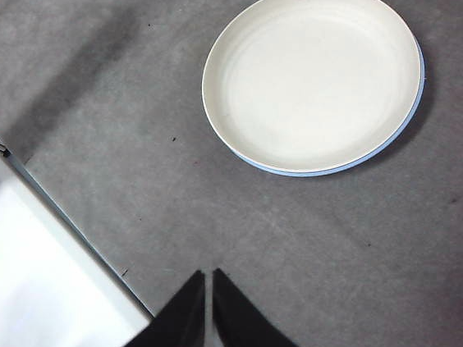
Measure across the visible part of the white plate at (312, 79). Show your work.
Physical size ≈ 20.4 cm
Edge pixels: (203, 86), (422, 86)
Size in the image = 422 - 203 = 219 px
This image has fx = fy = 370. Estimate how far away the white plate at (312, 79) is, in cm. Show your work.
Depth = focal length * physical size / size in the image = 370 * 20.4 / 219 = 34.5 cm
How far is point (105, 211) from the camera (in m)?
0.422
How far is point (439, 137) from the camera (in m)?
0.327
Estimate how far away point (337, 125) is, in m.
0.354
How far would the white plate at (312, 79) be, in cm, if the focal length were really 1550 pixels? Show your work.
Depth = focal length * physical size / size in the image = 1550 * 20.4 / 219 = 144.4 cm
